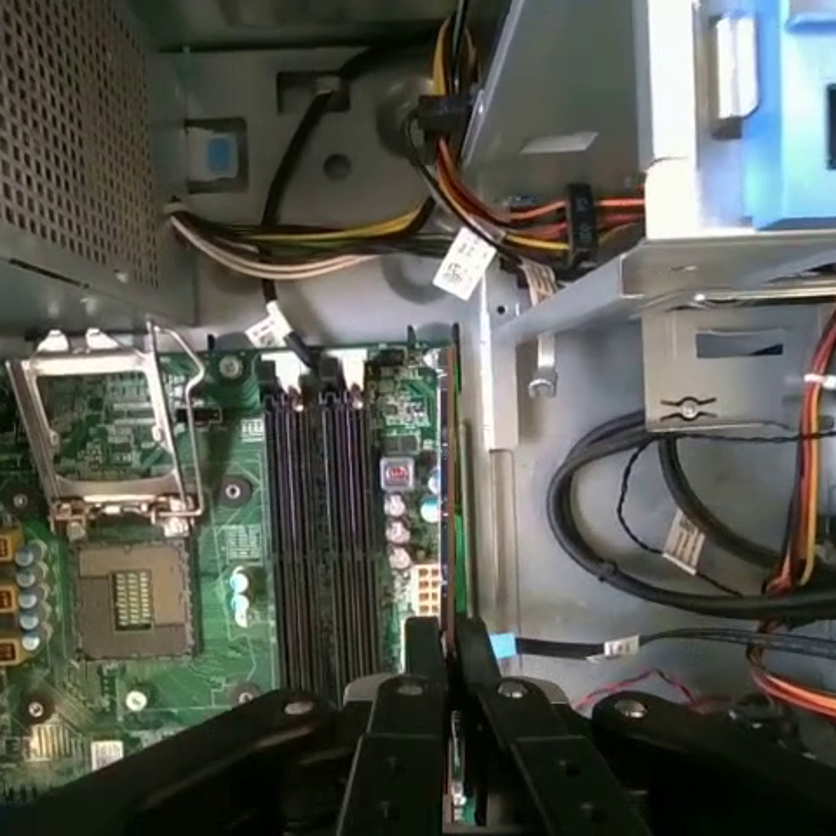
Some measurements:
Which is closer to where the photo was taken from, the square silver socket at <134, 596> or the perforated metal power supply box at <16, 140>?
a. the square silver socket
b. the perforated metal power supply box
b
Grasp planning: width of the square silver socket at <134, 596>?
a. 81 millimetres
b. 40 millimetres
b
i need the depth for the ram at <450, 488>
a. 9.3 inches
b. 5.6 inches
a
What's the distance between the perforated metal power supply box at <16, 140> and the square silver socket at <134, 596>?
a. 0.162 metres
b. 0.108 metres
a
